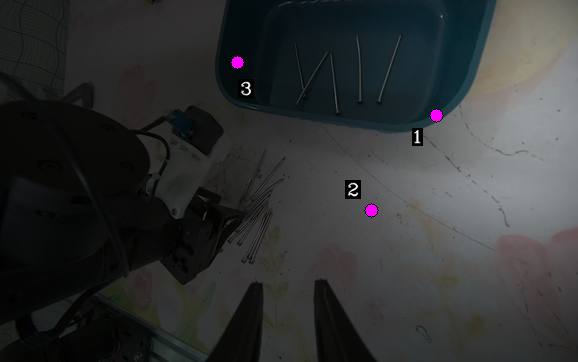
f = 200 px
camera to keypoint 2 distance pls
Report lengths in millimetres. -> approx. 234 mm
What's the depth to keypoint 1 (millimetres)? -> approx. 157 mm
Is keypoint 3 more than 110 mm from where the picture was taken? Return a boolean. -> true
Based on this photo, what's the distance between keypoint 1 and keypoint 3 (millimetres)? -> approx. 223 mm
